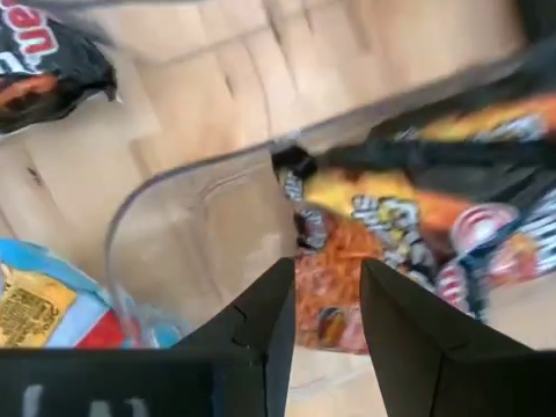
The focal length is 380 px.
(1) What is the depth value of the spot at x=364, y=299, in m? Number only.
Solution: 0.098
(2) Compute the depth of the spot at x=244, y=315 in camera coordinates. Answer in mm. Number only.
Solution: 70
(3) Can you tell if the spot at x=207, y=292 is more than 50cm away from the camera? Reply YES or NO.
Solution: NO
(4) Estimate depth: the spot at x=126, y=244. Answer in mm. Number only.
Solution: 224
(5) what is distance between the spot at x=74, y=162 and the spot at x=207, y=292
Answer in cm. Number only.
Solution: 10.6
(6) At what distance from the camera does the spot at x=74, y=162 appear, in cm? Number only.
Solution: 21.5
